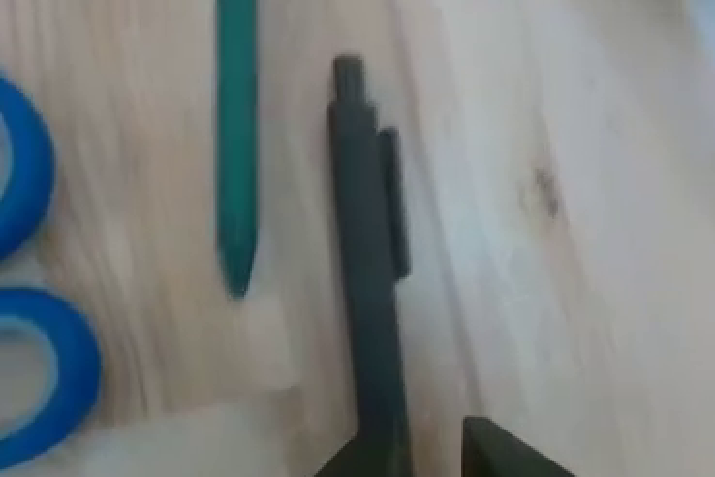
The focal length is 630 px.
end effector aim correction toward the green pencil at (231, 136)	Left 3.7cm / up 4.9cm
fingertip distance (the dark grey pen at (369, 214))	4.5cm
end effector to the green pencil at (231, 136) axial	3.1cm
